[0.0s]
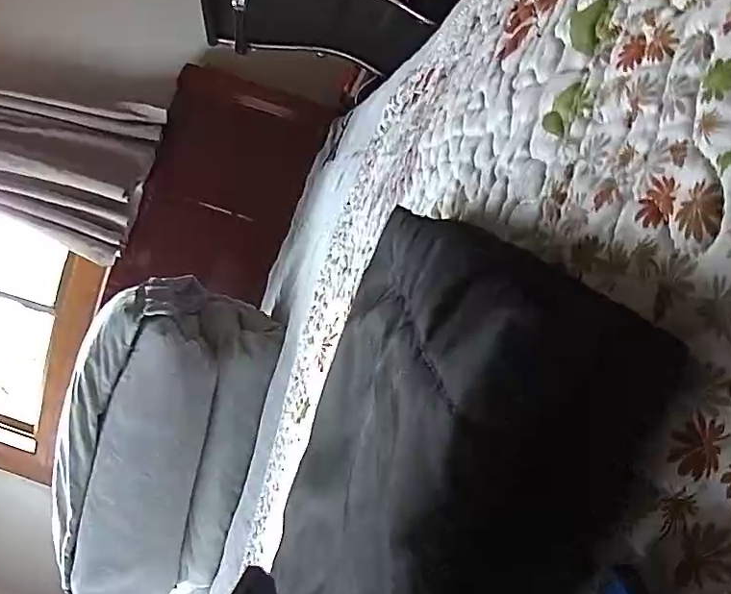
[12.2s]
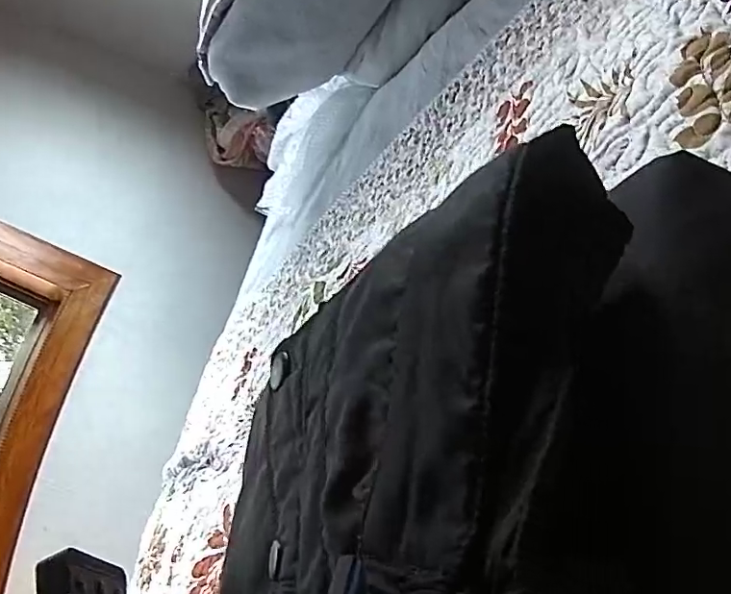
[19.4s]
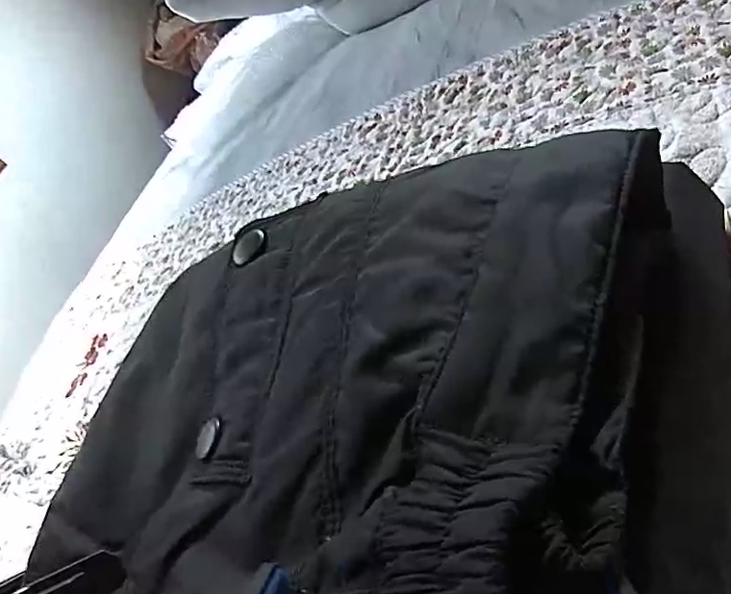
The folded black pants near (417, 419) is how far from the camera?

approx. 5.9 in

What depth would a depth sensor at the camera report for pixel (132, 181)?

approx. 68.7 in

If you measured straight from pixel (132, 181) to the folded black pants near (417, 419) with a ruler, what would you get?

approx. 71.2 in

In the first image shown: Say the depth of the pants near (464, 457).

approx. 4.5 in

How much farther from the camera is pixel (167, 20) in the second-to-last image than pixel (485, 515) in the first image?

77.5 in

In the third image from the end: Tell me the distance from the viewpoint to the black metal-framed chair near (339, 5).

approx. 47.3 in

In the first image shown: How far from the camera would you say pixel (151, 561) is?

approx. 42.3 in

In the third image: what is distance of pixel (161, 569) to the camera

approx. 7.8 in

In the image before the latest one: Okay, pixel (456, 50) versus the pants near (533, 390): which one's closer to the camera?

the pants near (533, 390)

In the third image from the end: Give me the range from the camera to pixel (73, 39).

approx. 74.1 in

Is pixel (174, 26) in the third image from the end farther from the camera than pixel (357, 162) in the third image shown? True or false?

true

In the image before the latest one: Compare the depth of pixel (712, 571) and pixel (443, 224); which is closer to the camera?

pixel (712, 571)

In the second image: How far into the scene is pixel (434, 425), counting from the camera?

approx. 4.8 in

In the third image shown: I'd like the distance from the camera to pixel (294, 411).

approx. 7.6 in

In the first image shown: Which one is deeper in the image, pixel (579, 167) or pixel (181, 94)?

pixel (181, 94)

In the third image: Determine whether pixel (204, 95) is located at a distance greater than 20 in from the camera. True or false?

true

